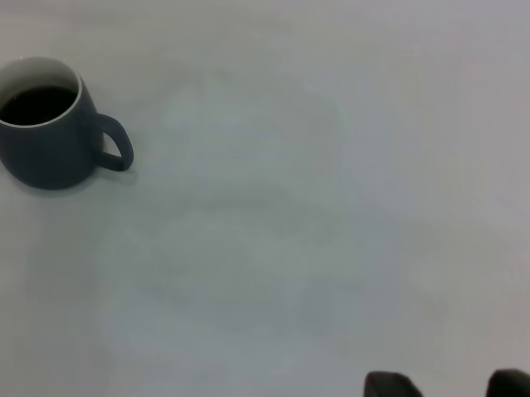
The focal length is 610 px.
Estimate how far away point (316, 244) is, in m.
0.544
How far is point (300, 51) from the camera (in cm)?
66.5
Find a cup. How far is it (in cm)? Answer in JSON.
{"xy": [47, 131], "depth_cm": 51.5}
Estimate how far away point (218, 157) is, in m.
0.591
